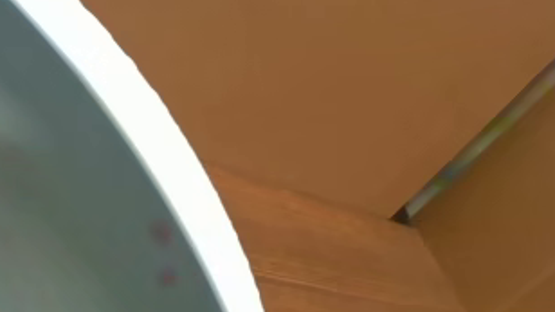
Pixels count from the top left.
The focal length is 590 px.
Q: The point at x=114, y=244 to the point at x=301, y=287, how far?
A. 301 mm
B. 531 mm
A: B
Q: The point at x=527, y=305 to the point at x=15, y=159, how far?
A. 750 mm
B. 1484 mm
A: A
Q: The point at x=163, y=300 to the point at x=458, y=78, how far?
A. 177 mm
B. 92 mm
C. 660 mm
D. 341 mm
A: C
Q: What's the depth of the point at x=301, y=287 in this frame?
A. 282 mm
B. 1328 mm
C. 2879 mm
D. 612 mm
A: D
